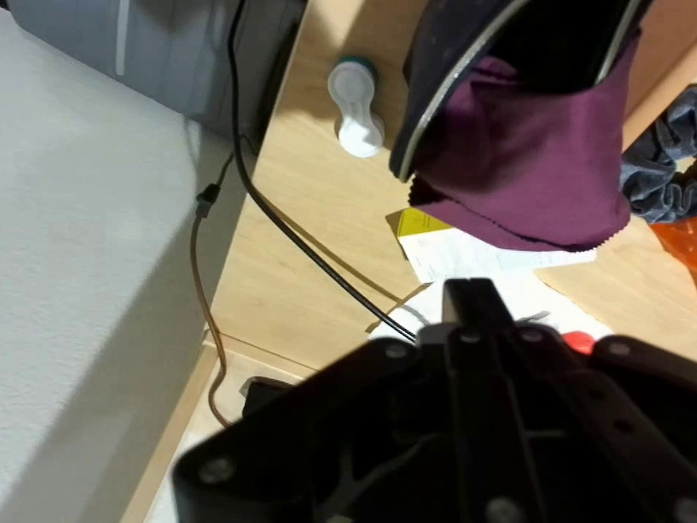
I need to know: is the plum-coloured cloth @ (540, 167) nearer the camera than the small white dumbbell-shaped plastic case @ (353, 110) is? Format: JSON
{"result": true}
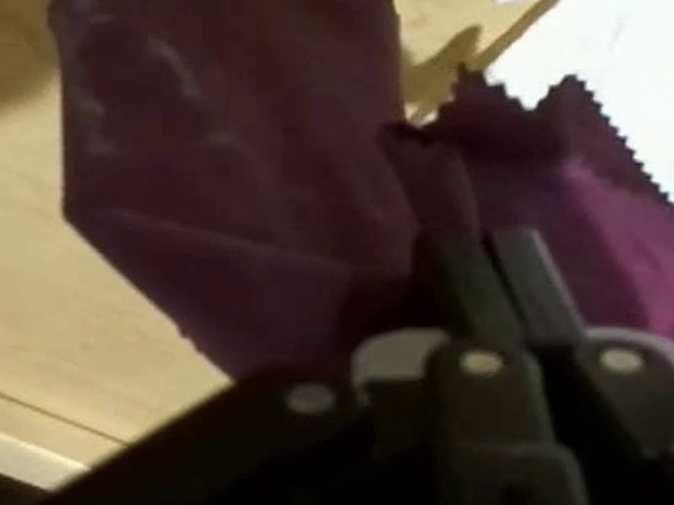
I need to know: is point (250, 85) nearer the camera than point (411, 105) is? Format: JSON
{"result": true}
